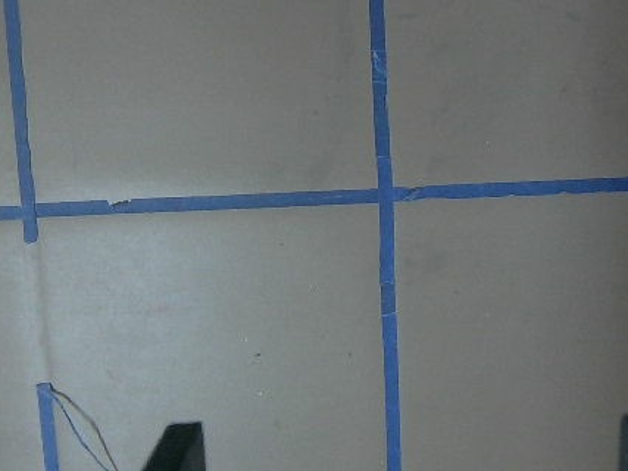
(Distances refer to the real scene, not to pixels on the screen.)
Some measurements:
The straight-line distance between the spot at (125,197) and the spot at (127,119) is 2.1 inches.
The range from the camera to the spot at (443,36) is 17.5 inches.
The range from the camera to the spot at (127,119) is 18.3 inches.
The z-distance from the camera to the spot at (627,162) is 17.9 inches.
